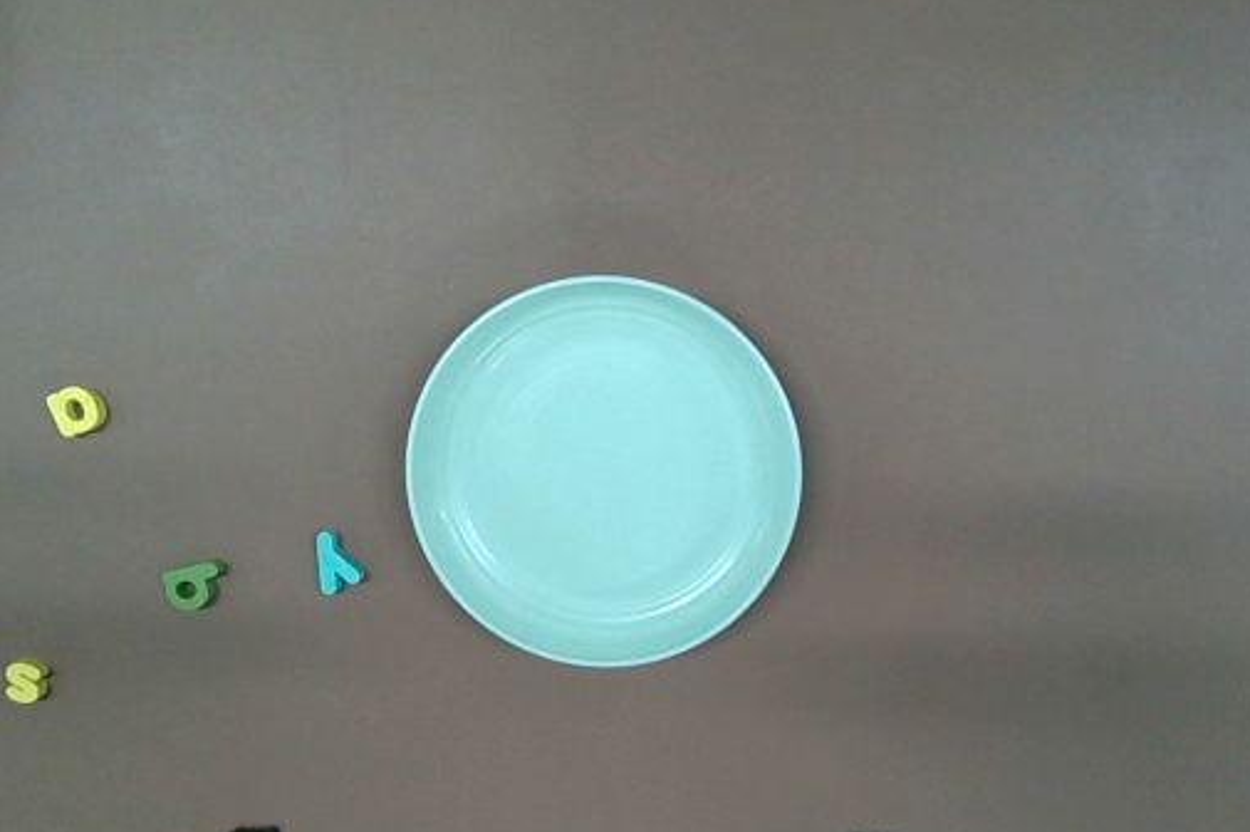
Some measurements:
### Is the green plate at pixel (602, 474) more than 0.1m wide, edge to edge?
Yep.

### distance from camera to the olive-green letter at pixel (194, 583)? Reply in plain English.
About 0.522m.

### How far apart, point to point, are the yellow stemmed letter at pixel (77, 412) and the olive-green letter at pixel (194, 583)? Reply in plain English.
Estimated: 0.110m.

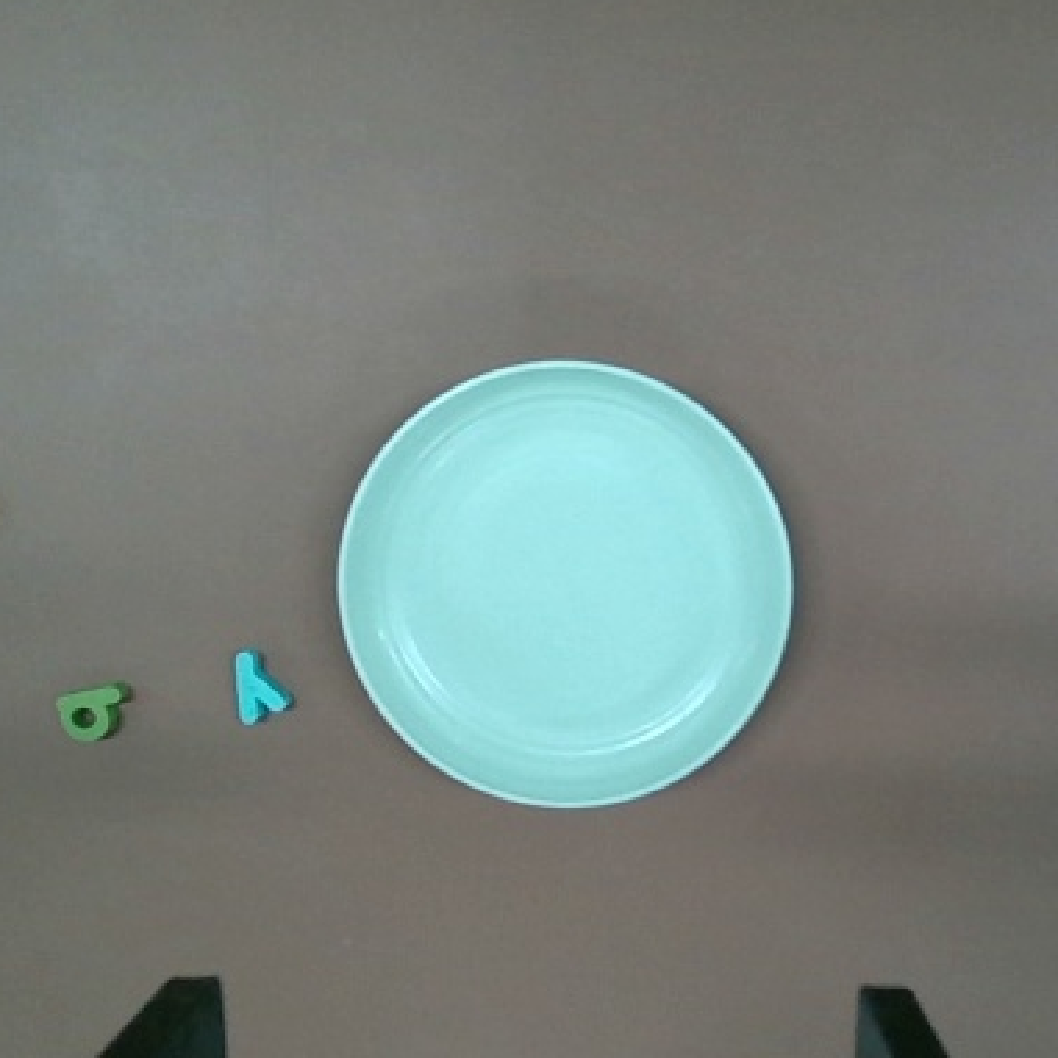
### distance from camera to the green plate at pixel (562, 581)? Reply in plain English.
About 0.489m.

### How far apart, point to point, are the green plate at pixel (562, 581) and the olive-green letter at pixel (93, 712)? Reply in plain English.
Estimated: 0.238m.

